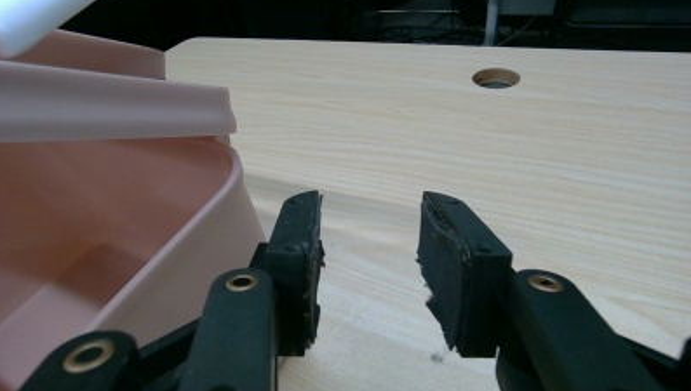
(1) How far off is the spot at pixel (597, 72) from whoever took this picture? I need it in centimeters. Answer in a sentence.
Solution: The depth at the spot at pixel (597, 72) is 40.0cm.
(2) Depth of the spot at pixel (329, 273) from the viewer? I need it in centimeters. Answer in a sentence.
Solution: The depth of the spot at pixel (329, 273) is 25.7cm.
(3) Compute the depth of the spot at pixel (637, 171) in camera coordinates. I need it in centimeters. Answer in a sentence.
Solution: In camera coordinates, the spot at pixel (637, 171) has a depth of 28.8cm.
